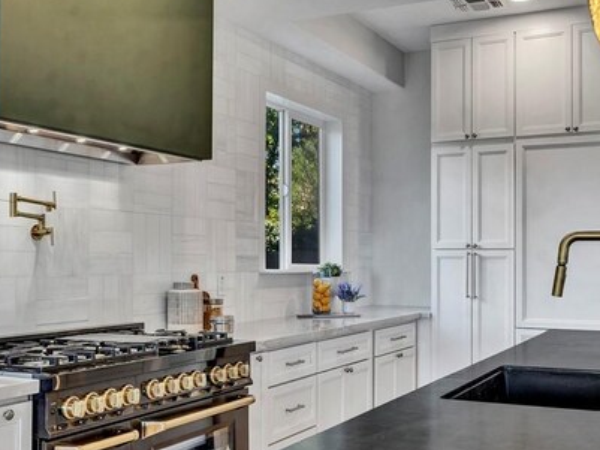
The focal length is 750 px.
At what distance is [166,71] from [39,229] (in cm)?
79

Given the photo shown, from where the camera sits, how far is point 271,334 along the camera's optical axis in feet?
11.6

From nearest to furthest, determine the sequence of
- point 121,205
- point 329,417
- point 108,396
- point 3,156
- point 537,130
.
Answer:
point 108,396 → point 3,156 → point 121,205 → point 329,417 → point 537,130

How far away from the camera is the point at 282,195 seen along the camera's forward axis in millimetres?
4935

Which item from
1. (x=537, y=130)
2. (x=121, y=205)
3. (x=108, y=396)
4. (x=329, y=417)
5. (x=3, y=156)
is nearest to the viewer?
(x=108, y=396)

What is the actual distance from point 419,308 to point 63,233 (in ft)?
10.00

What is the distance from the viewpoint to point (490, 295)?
4789 millimetres

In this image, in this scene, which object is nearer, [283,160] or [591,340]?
[591,340]

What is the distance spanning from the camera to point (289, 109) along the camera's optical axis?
4.93 meters

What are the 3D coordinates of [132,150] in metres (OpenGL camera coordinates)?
(-0.67, 0.30, -3.07)

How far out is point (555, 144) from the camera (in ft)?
15.3

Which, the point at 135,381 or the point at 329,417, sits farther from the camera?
the point at 329,417

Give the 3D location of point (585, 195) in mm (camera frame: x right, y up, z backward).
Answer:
(1741, 182, -4545)

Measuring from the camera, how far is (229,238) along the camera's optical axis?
4058mm

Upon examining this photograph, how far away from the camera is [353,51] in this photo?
4.89 meters

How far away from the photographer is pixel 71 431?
221 centimetres

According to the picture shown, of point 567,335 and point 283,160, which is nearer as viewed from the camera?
point 567,335

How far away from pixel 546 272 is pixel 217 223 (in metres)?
2.10

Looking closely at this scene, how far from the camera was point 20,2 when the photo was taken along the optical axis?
2.36m

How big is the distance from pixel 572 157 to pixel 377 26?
5.07 ft

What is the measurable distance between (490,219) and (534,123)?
66 centimetres

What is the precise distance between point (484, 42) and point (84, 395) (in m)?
3.63

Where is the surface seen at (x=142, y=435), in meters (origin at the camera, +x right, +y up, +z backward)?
(-0.51, -0.69, -2.46)
